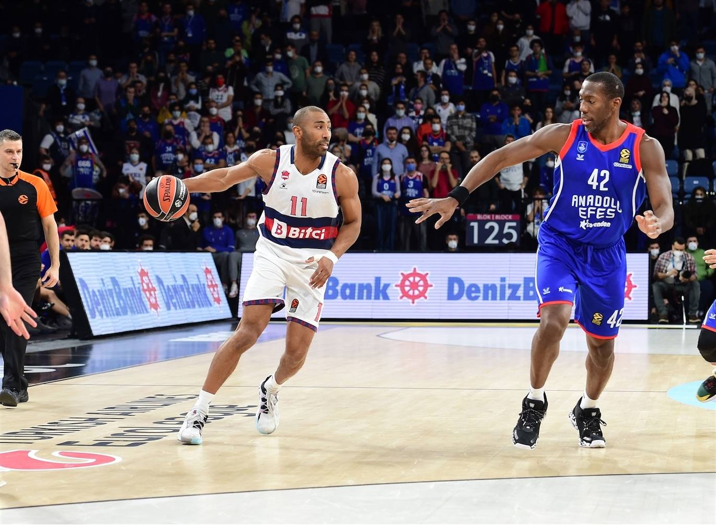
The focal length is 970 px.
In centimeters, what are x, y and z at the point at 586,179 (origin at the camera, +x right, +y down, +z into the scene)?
(145, -52, 615)

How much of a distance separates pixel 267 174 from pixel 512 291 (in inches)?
436

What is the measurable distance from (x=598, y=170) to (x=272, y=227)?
2.25 metres

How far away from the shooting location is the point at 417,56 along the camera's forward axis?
75.7ft

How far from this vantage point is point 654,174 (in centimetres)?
607

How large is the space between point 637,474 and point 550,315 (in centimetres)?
112

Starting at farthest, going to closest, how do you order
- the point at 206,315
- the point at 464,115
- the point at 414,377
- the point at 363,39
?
the point at 363,39 → the point at 464,115 → the point at 206,315 → the point at 414,377

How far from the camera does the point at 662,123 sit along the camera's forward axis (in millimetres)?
19641

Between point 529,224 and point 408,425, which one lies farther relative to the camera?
point 529,224

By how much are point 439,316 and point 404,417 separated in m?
9.95

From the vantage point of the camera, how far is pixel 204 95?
22.9 meters

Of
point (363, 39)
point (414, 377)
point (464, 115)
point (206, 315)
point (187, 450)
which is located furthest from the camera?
point (363, 39)

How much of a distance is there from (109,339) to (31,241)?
5776mm

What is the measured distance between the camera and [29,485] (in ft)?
16.7

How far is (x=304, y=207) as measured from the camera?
265 inches

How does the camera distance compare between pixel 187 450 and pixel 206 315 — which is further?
pixel 206 315

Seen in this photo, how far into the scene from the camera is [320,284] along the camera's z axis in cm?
647

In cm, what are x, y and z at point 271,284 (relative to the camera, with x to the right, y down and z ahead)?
(-59, 15, 660)

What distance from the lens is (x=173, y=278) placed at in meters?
16.2

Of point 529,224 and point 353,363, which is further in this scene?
point 529,224

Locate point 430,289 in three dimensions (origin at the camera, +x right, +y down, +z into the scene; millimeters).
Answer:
(1310, 493, 17453)

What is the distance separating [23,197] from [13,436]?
258 cm

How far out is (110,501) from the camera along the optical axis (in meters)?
4.75
